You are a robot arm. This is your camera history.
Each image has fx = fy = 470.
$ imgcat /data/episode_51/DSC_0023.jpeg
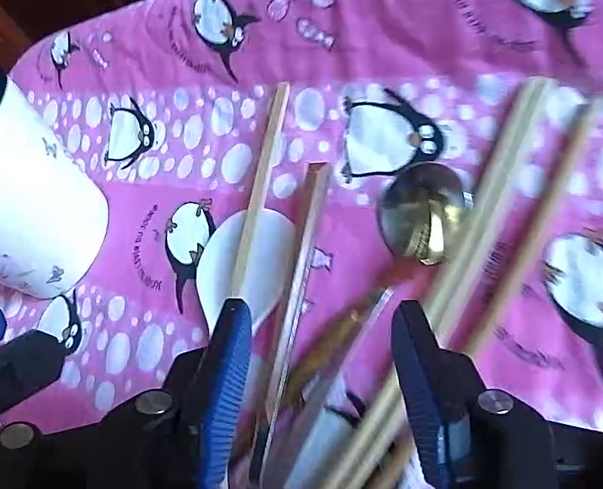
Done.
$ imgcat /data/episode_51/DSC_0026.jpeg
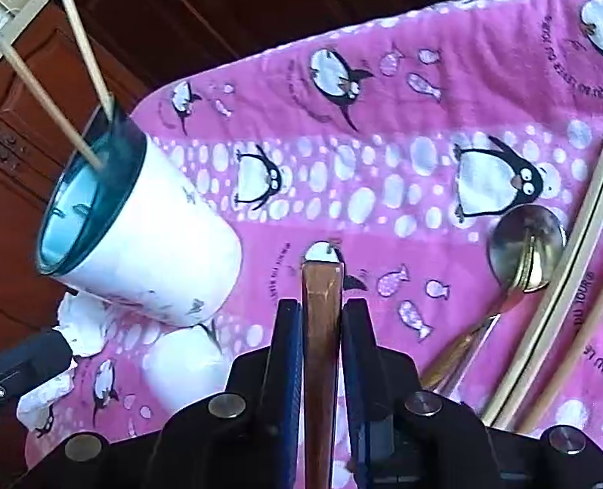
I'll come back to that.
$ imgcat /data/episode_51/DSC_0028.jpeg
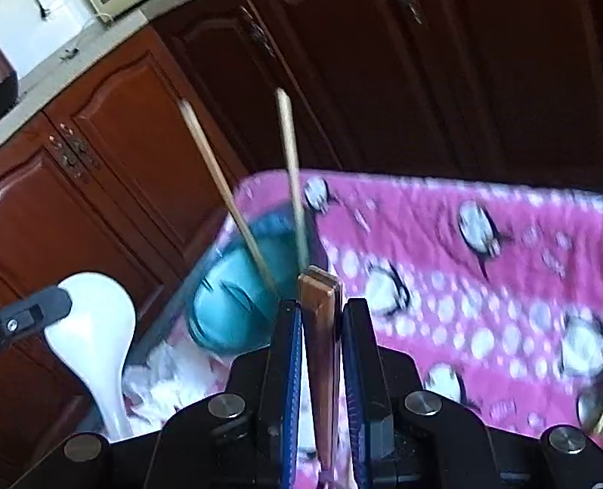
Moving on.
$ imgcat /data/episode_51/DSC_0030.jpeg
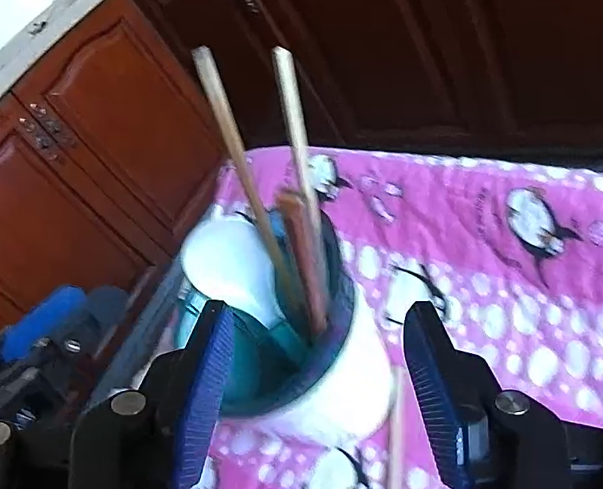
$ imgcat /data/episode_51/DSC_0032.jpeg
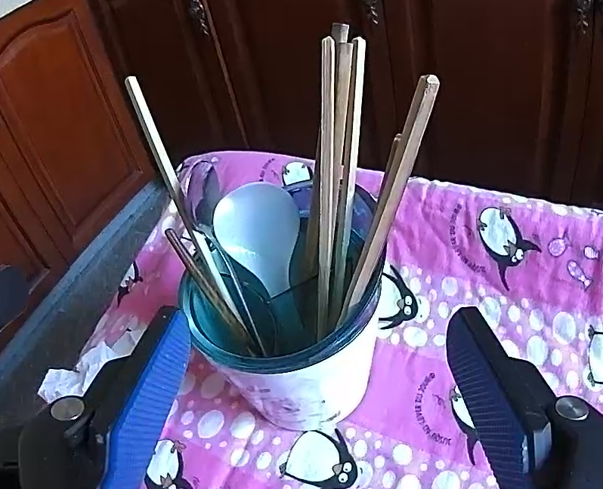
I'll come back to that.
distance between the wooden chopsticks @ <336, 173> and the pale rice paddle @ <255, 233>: 0.075 meters
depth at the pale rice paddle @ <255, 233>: 0.297 meters
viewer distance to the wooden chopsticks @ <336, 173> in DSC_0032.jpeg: 0.248 meters
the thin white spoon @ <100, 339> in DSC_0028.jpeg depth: 0.238 meters
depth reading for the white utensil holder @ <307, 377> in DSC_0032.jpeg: 0.235 meters
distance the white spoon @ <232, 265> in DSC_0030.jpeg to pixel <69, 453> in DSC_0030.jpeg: 0.215 meters
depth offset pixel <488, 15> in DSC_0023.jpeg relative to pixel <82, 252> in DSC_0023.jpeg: -0.086 meters
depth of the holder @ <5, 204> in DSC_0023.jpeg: 0.210 meters
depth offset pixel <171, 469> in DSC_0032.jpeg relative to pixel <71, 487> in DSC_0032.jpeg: 0.238 meters
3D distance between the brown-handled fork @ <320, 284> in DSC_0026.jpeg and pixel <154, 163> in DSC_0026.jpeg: 0.195 meters
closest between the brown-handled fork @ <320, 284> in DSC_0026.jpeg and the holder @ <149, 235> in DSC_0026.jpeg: the brown-handled fork
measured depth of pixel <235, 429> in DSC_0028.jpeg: 0.074 meters
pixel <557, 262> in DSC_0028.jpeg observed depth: 0.319 meters
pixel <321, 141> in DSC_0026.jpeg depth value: 0.325 meters
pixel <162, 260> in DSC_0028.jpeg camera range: 1.344 meters
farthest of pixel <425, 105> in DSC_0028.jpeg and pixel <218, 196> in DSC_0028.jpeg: pixel <218, 196> in DSC_0028.jpeg
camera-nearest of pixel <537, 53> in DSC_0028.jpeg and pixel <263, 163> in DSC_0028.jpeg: pixel <537, 53> in DSC_0028.jpeg
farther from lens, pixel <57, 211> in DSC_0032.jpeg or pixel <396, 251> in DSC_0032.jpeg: pixel <57, 211> in DSC_0032.jpeg
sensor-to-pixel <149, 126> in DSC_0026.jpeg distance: 0.465 meters
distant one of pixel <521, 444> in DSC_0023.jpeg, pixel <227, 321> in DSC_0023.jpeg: pixel <227, 321> in DSC_0023.jpeg
